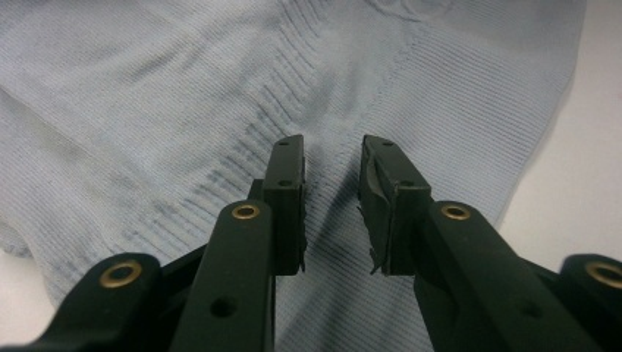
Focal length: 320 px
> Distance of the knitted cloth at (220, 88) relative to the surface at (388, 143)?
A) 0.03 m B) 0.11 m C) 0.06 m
C
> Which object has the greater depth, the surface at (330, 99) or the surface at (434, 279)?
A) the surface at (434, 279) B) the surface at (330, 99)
B
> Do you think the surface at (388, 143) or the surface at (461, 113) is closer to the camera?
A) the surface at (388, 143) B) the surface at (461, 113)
A
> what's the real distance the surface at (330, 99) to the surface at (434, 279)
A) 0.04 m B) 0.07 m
B
